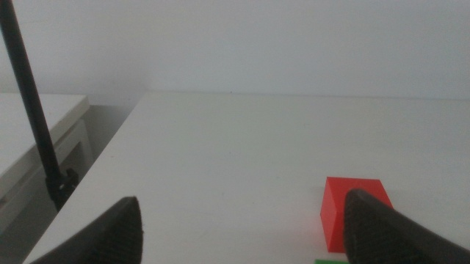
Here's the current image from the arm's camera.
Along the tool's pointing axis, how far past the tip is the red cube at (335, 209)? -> 16.0 centimeters
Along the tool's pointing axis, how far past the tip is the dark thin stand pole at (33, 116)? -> 32.8 centimeters
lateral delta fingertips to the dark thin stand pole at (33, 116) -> 27.5 centimeters left
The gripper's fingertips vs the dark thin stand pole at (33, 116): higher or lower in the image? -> lower
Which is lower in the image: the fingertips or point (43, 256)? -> point (43, 256)
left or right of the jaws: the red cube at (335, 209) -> right
